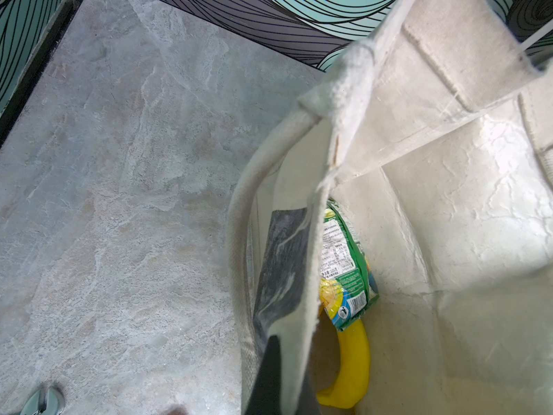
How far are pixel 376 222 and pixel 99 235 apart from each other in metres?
0.342

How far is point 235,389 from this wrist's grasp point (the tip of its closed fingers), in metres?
0.249

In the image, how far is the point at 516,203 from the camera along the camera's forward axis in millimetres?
195

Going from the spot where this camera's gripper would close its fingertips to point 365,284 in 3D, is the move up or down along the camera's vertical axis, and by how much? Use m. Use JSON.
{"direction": "down", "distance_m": 0.034}

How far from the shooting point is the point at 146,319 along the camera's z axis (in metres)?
0.271

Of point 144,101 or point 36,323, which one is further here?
point 144,101

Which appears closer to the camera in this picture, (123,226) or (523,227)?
(523,227)

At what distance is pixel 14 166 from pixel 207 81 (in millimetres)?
273

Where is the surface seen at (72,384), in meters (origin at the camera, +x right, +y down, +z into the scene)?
(-0.210, 0.170, 0.236)

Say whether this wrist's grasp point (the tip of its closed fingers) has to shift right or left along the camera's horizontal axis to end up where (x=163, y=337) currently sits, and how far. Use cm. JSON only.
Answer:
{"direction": "left", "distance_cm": 13.3}

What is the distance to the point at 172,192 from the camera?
32.3 cm

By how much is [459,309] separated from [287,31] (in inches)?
20.09

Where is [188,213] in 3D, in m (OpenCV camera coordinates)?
(-0.121, 0.008, 0.322)

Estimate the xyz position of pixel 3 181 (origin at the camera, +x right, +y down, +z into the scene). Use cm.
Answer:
(-31.1, -2.8, 26.8)

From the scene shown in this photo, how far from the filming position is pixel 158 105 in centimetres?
35.4

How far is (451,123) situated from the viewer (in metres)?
0.176

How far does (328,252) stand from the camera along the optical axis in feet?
0.868

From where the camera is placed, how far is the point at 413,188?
25.2 centimetres

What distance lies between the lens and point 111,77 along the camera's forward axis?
344 mm

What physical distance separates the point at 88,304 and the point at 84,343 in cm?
3.8

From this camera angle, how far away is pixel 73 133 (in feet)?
1.004

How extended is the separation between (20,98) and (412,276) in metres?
0.540

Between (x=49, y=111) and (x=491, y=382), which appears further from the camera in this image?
(x=49, y=111)

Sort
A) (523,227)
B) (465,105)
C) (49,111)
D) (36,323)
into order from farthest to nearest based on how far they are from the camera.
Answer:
1. (49,111)
2. (36,323)
3. (523,227)
4. (465,105)

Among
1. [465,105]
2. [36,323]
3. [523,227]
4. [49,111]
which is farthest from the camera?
[49,111]

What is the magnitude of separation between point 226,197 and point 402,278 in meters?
0.259

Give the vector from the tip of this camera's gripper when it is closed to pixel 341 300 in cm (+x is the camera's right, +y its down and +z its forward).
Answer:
(7.2, 4.3, 16.2)
